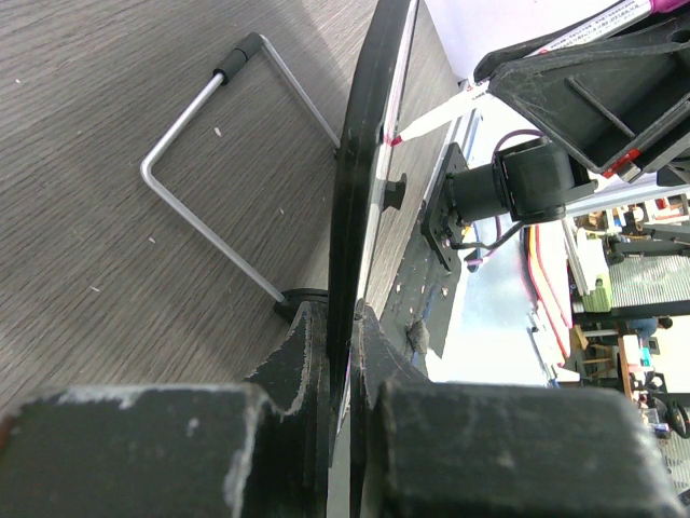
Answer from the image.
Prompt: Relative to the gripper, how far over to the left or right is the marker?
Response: right 4.6 inches

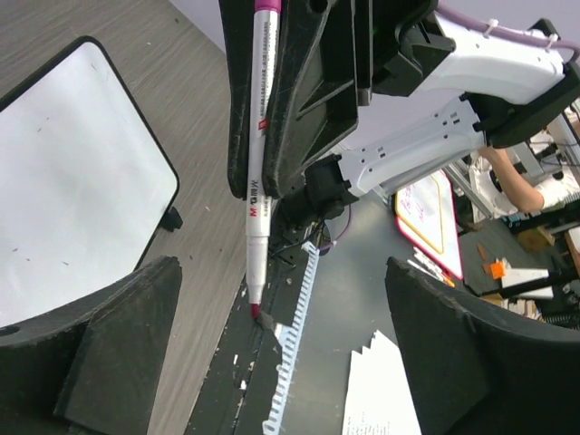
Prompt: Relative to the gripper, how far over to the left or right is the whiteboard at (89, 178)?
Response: left 7.5 inches

